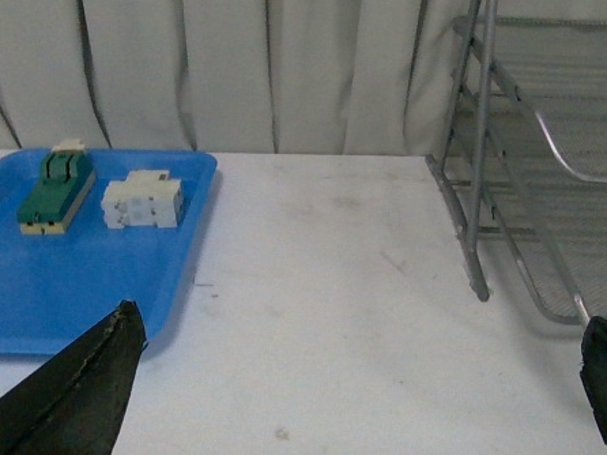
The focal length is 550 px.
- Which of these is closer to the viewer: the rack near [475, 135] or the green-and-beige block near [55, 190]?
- The rack
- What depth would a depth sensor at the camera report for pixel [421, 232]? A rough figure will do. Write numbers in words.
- Fifty-nine centimetres
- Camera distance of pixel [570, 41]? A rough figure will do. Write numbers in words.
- Sixty-three centimetres
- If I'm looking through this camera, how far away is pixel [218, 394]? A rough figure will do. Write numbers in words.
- Forty-one centimetres
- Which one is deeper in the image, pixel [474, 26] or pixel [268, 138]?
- Pixel [268, 138]
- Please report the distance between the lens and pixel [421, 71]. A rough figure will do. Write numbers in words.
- Sixty-five centimetres
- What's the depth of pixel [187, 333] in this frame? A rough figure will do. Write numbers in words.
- Forty-six centimetres
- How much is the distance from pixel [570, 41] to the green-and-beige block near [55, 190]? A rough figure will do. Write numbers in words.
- Sixty-two centimetres
